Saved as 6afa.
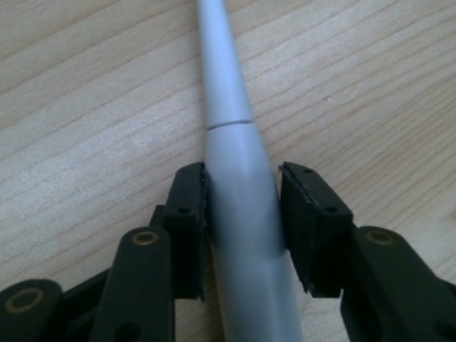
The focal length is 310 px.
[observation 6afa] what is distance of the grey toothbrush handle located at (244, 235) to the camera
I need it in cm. Approx. 8.5 centimeters.
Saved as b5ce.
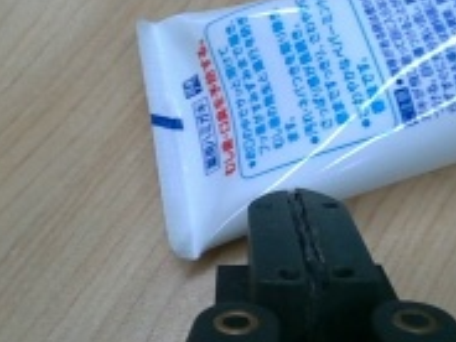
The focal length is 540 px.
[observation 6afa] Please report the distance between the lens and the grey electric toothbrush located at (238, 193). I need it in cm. Approx. 8.6 centimeters.
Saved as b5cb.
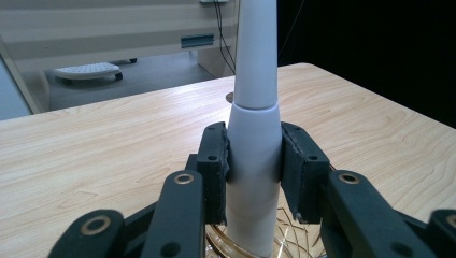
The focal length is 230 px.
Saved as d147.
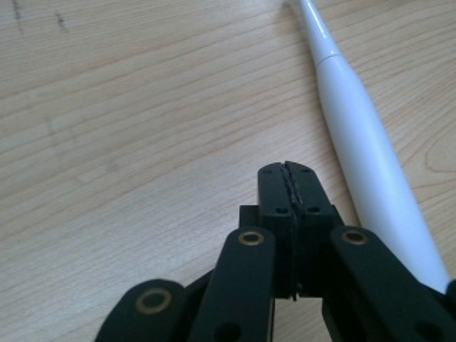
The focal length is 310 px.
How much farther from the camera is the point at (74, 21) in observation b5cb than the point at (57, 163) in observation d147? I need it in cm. 87.4 centimeters.
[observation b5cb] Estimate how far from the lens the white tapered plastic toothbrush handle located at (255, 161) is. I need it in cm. Approx. 9.1 centimeters.
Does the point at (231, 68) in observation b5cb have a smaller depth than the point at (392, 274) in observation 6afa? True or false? False.
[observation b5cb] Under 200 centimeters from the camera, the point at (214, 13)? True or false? True.
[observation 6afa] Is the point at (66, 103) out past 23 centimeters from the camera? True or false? False.
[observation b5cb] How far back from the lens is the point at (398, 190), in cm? Approx. 25.0 centimeters.
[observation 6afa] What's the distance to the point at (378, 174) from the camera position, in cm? Approx. 12.2 centimeters.
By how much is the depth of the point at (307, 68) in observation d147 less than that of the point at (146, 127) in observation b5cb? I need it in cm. 13.9 centimeters.
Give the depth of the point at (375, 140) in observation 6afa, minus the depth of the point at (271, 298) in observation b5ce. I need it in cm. 4.9 centimeters.
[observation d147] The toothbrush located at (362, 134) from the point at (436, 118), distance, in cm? Approx. 6.6 centimeters.
